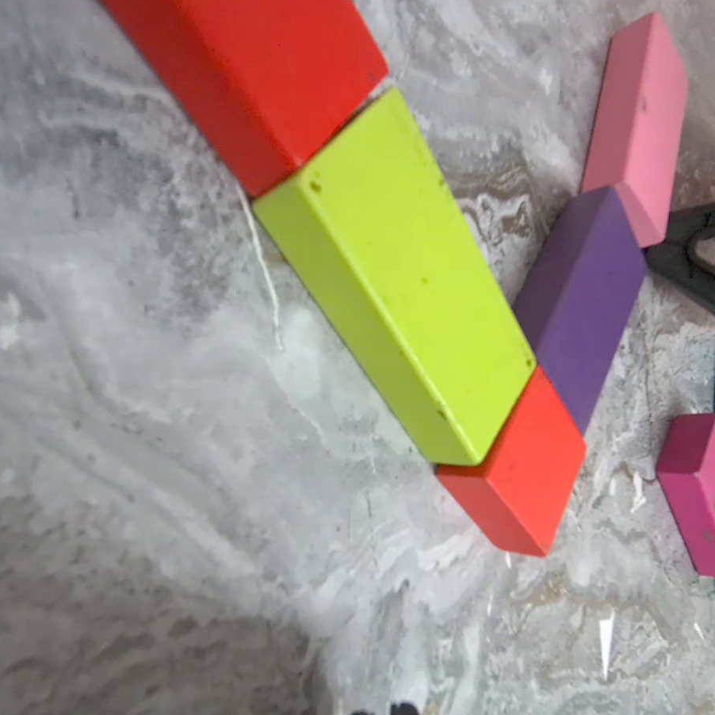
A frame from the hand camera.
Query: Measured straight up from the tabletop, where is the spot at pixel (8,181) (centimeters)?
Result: Relative to the tabletop, the height of the spot at pixel (8,181) is 0.0 cm.
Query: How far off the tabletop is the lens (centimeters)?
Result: The lens's height over the tabletop is 8.1 cm.
